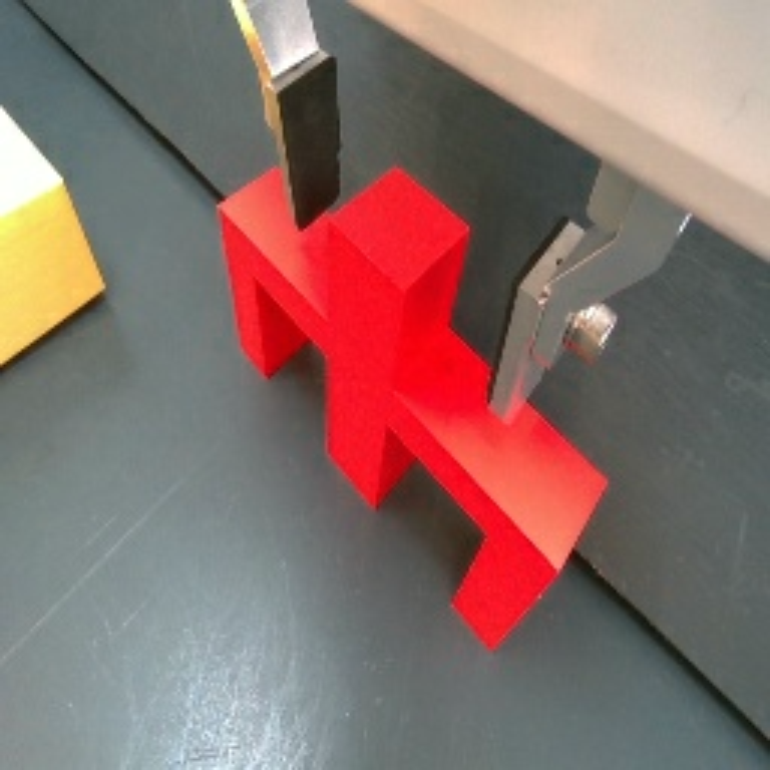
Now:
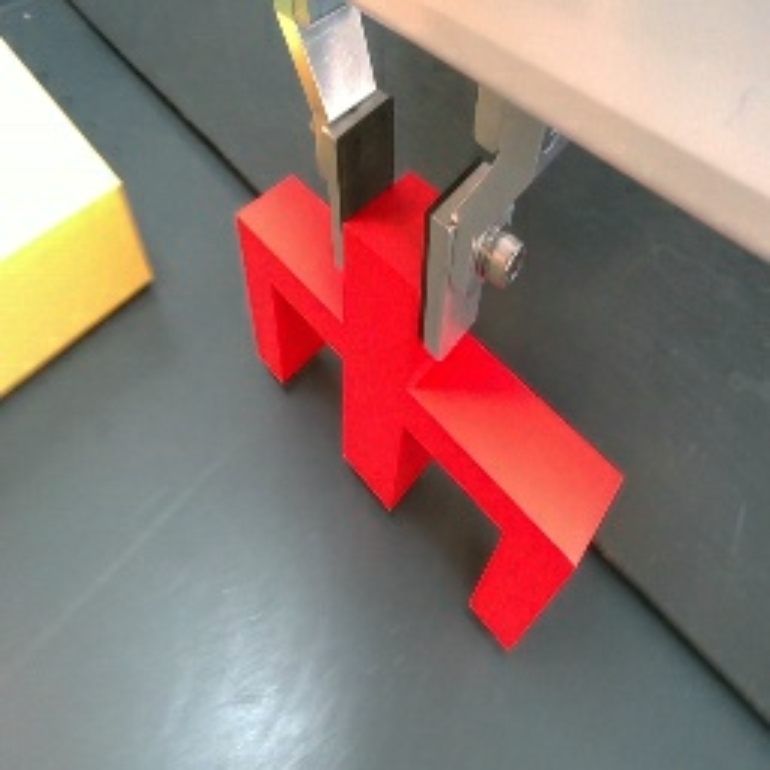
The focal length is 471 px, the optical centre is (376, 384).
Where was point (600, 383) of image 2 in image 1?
[588, 389]
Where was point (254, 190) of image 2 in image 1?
[219, 195]
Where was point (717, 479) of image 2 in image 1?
[715, 488]
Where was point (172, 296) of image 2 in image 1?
[128, 307]
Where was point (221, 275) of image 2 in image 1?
[181, 284]
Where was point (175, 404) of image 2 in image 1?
[129, 425]
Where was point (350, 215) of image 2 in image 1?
moved
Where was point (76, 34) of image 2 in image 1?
[27, 33]
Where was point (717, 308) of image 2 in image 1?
[710, 304]
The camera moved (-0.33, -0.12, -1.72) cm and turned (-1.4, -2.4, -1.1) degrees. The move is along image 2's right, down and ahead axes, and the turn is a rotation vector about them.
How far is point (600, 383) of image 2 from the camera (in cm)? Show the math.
In image 1: (588, 389)
Lens distortion: small
Without the rotation = (588, 389) rotated by (1.4, 2.4, 1.1) degrees = (612, 382)
Disparity in x = 612 - 600 = 12 px
Pixels from centre = 612 - 376 = 236 px
Depth = (focal length * move right - pixels from centre * move ahead) / disparity = (471 * (-0.33) - 236 * (-1.72)) / 12 = (-155.43 - (-405.92)) / 12 = 250.49 / 12 = 20.9 cm
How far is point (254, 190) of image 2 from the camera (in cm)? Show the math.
In image 1: (219, 195)
Lens distortion: small, but non-square pixels can throw off triangulation
Depth ≈ 30.7 cm
